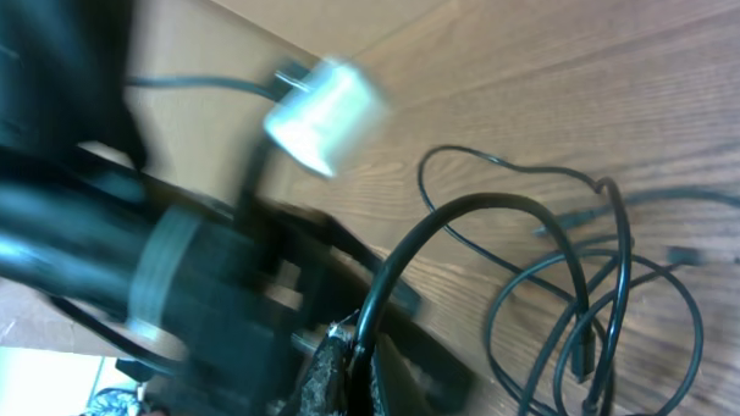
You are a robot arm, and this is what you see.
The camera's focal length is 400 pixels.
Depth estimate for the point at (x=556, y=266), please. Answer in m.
0.312 m.
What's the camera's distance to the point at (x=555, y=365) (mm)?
290 mm.
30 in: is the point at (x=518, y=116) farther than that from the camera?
No.
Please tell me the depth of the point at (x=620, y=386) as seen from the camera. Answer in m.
0.251 m.
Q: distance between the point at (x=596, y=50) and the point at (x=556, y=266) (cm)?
18.8 cm.
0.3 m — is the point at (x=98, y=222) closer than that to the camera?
Yes.
